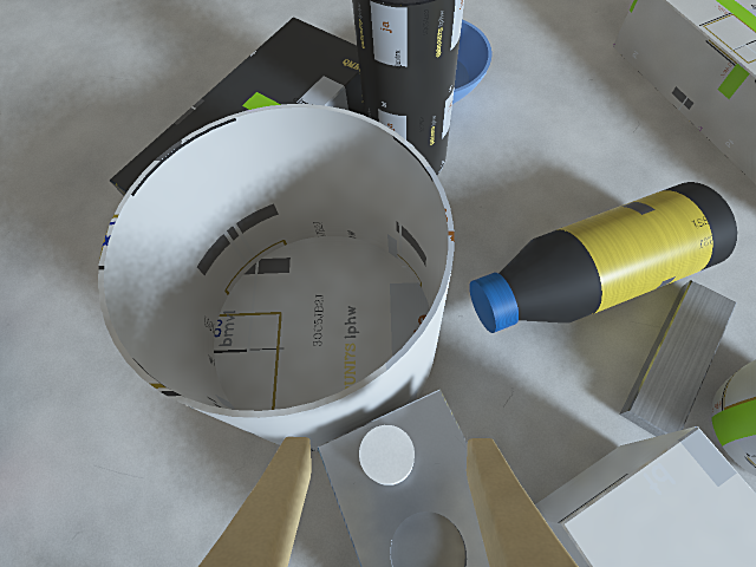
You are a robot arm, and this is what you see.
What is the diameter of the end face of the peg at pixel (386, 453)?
1.9 centimetres
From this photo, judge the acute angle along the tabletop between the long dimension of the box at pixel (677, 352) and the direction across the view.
55°
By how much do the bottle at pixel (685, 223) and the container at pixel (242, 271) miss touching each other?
2.0 centimetres
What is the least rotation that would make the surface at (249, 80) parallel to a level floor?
0°
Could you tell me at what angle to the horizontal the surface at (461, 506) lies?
0°
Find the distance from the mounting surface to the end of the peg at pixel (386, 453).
1.5 centimetres
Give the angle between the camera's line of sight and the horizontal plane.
65°
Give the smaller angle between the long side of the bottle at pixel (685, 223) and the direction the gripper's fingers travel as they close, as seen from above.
21°
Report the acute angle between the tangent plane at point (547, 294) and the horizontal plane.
42°
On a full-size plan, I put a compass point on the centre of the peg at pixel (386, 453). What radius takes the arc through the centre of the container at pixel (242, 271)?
8.4 centimetres
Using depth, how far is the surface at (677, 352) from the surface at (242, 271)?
24.8 centimetres
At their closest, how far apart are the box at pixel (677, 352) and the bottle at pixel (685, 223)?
0.4 centimetres
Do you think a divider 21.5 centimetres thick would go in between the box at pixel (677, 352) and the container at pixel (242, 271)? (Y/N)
N
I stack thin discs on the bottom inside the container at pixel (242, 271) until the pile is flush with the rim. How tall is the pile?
10.6 centimetres
